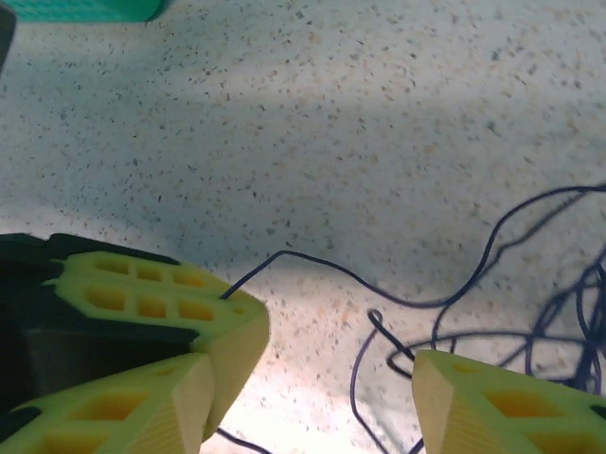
1. Is the gap between the camera and pixel (7, 325) smaller than 0.059 metres?
(A) Yes
(B) No
B
2. what's the gap in depth from pixel (542, 40) to pixel (25, 20)
(A) 0.021 metres
(B) 0.196 metres
(C) 0.093 metres
(D) 0.044 metres
C
3. Compute the depth of pixel (274, 384) in camera coordinates.
(A) 0.082 metres
(B) 0.178 metres
(C) 0.388 metres
B
4. what is distance of pixel (392, 409) to the camera
(A) 0.085 metres
(B) 0.302 metres
(C) 0.160 metres
C
5. How far does the camera sit from pixel (309, 87)?
(A) 0.580 metres
(B) 0.105 metres
(C) 0.328 metres
(D) 0.186 metres
D
6. distance from camera to pixel (153, 392)?
(A) 0.015 metres
(B) 0.032 metres
(C) 0.069 metres
C
7. Roughly how far is pixel (542, 40) from pixel (274, 384) in the actual scene?
(A) 0.109 metres
(B) 0.344 metres
(C) 0.613 metres
(D) 0.193 metres
D
